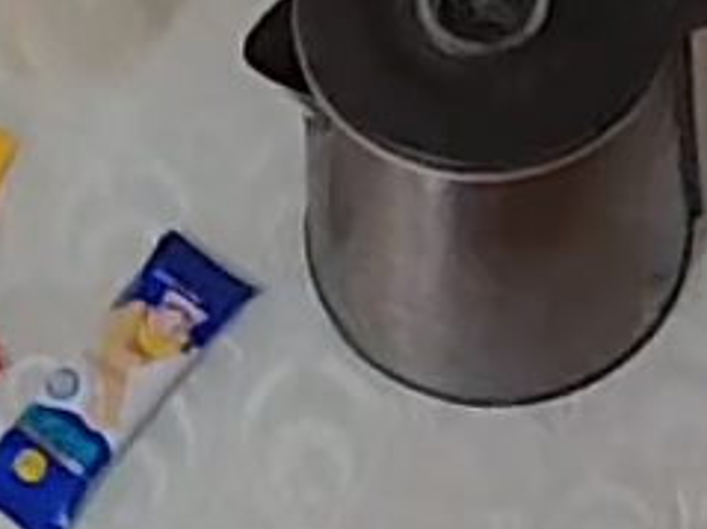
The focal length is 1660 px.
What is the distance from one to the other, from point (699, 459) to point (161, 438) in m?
0.20

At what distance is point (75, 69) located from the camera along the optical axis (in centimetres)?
68.0

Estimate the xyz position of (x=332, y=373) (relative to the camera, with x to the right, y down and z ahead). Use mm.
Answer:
(-7, 41, 623)

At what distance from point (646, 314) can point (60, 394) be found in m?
0.22

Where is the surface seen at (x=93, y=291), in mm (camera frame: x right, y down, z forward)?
(-100, 10, 650)

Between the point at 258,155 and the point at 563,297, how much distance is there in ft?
0.43

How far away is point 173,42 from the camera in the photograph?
0.68m

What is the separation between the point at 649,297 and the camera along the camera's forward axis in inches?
24.45

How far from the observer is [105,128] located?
67.3 centimetres

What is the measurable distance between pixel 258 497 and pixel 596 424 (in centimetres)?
12.6

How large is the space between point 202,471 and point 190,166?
123mm

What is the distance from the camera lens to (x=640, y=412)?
1.996 ft

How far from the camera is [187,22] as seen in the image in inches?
26.96

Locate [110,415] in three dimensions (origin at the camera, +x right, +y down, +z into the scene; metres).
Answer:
(-0.089, 0.055, 0.623)

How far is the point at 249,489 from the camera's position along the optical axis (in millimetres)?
615

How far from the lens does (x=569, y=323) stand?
0.62 metres

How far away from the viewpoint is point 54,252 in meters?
0.66

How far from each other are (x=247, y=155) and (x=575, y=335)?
0.15m
